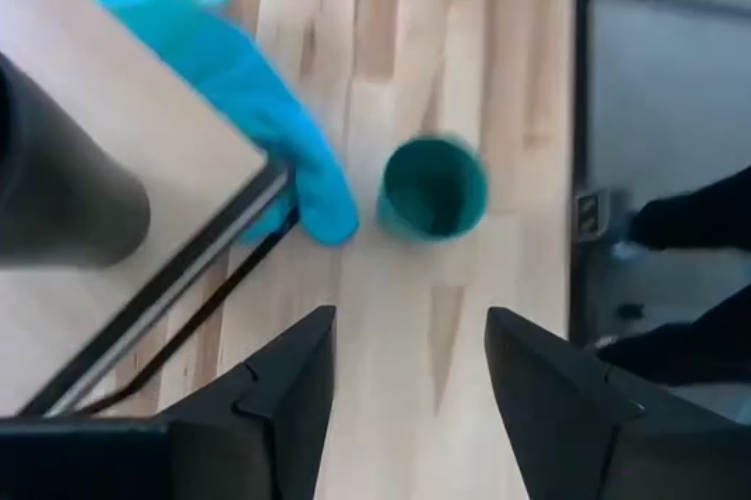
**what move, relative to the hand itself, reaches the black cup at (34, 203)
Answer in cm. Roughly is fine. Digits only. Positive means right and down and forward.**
[-12, -2, +4]

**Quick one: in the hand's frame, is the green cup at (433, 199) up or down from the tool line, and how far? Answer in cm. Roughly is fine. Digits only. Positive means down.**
+4

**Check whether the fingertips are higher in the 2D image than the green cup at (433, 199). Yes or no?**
No.

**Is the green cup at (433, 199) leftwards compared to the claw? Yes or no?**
No.

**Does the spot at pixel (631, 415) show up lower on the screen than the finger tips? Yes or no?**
Yes.

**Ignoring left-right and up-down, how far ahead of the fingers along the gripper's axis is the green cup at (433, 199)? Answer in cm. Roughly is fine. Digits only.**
32

